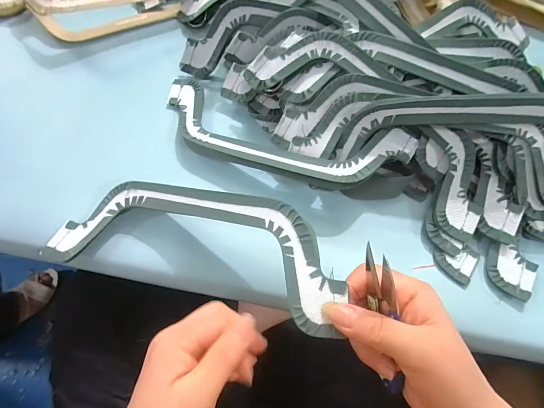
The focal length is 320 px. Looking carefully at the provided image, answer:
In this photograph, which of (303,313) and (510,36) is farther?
(510,36)

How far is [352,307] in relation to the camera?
8.25 inches

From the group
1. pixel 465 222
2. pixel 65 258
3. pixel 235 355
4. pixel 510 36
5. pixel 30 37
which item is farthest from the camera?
pixel 30 37

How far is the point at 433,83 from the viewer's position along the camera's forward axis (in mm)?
308

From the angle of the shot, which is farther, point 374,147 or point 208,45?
point 208,45

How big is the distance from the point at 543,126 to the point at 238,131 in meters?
0.286

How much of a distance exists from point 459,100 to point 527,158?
8.2 centimetres

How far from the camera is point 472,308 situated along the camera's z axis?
30.0cm

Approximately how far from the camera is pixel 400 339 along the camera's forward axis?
19.0cm

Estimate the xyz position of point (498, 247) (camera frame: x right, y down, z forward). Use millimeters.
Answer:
(214, 41, 307)

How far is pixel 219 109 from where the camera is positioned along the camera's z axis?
0.368 m

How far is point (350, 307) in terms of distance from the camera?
0.210 meters

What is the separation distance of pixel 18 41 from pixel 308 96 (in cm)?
36.3

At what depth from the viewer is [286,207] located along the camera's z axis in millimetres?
234

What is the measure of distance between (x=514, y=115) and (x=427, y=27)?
0.412 ft

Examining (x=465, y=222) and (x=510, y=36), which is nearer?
(x=465, y=222)

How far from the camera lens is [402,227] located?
32.2 cm

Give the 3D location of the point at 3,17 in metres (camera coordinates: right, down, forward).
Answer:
(-0.336, -0.234, 0.406)

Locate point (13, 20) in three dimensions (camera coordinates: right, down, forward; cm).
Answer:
(-32.4, -23.1, 40.8)

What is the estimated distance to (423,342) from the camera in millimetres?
188

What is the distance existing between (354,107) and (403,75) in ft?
0.197

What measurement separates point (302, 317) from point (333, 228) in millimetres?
127

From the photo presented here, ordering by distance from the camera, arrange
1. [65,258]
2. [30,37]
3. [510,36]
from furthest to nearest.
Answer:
[30,37] > [510,36] > [65,258]
